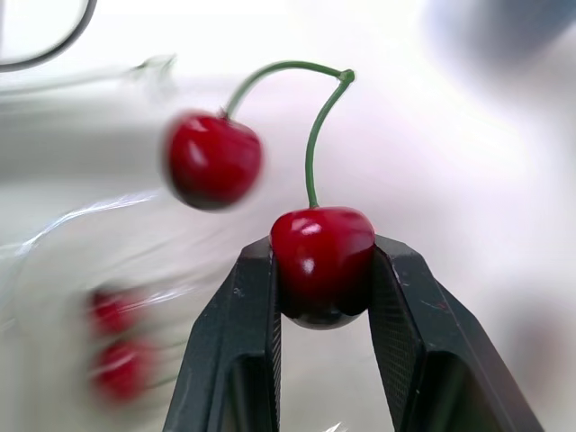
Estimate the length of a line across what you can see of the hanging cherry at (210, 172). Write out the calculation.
Actual size: about 2.8 cm
Edge pixels: (203, 208), (221, 117)
Size in pixels = sqrt((221 - 203)^2 + (208 - 117)^2) = 93 px
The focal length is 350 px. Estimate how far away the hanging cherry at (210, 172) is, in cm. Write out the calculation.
Depth = focal length * actual size / size in pixels = 350 * 2.8 / 93 = 10.5 cm
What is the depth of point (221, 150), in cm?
9.7
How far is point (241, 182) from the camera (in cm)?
10.4
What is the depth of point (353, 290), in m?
0.082
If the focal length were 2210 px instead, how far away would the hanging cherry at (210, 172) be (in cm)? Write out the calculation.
Depth = focal length * actual size / size in pixels = 2210 * 2.8 / 93 = 66.5 cm
